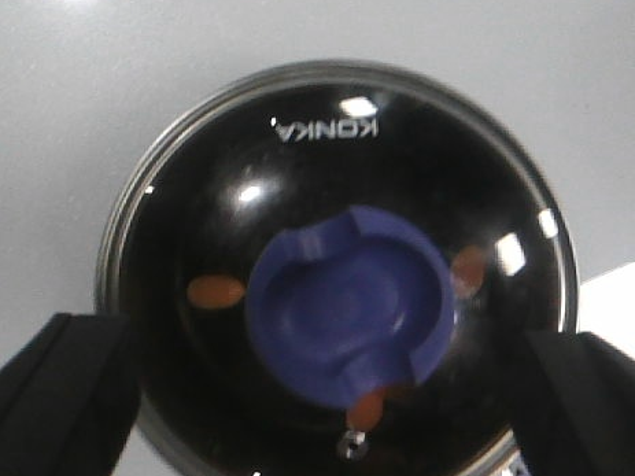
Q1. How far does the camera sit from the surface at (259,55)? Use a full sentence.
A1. From where the picture was taken, the surface at (259,55) is about 33 cm away.

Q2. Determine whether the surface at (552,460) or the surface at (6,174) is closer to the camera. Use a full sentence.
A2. Comparing the surface at (552,460) and the surface at (6,174), the smaller distance from the camera belongs to the surface at (552,460).

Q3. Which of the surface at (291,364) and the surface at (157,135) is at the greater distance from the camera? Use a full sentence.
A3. Given the surface at (291,364) and the surface at (157,135), the farther one from the lens is the surface at (157,135).

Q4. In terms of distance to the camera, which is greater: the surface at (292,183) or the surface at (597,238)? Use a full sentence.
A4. Between the surface at (292,183) and the surface at (597,238), the more distant from the lens is the surface at (597,238).

